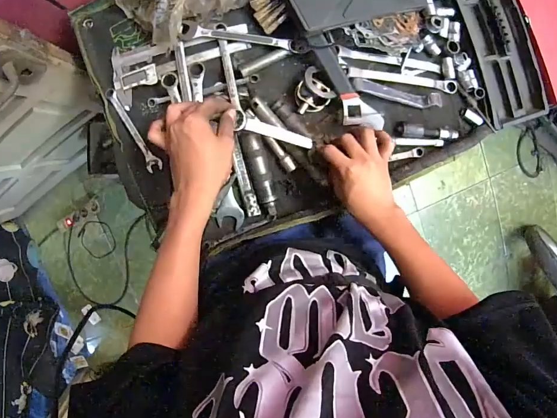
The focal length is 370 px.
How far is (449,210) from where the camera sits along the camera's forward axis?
1387 mm

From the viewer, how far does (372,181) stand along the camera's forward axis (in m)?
0.477

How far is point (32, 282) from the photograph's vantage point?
117.7cm

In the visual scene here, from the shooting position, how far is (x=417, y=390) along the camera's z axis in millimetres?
218

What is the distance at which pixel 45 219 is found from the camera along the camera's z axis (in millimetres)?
1308

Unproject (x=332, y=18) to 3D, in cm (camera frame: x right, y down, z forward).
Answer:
(7.7, -27.7, 47.9)

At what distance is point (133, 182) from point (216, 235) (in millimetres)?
161

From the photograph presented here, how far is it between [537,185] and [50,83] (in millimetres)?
1827

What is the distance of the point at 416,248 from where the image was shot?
0.449m

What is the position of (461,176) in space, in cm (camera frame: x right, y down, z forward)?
(74.9, -13.8, 137.4)

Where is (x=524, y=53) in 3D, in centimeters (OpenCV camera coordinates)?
(49.0, -31.5, 56.6)

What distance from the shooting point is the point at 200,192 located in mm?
415

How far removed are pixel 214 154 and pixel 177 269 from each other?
13.8cm

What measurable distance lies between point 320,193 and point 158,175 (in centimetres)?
26.1

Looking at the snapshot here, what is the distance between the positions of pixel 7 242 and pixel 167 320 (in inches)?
49.20

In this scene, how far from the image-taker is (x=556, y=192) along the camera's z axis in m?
1.397

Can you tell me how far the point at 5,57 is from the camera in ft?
1.196
